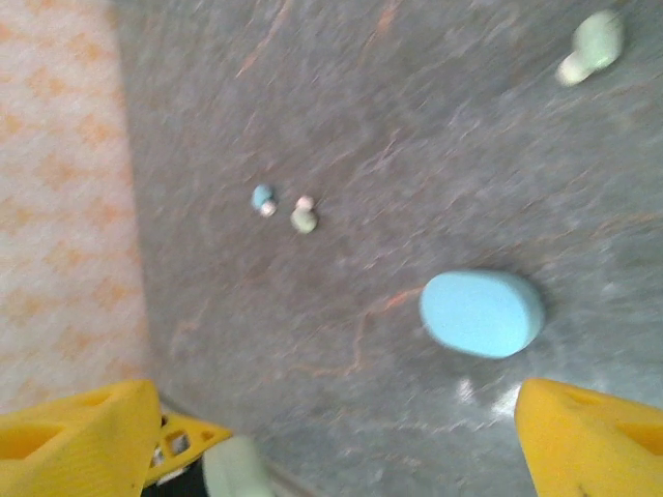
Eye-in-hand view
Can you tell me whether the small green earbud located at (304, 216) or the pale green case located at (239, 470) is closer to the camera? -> the pale green case
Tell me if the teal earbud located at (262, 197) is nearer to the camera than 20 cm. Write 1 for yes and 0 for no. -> 0
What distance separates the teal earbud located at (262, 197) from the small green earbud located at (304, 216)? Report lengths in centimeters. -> approx. 6.0 cm
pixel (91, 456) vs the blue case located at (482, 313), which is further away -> the blue case located at (482, 313)
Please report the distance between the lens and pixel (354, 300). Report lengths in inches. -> approx. 11.7 in
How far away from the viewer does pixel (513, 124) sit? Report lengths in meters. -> approx. 0.202 m
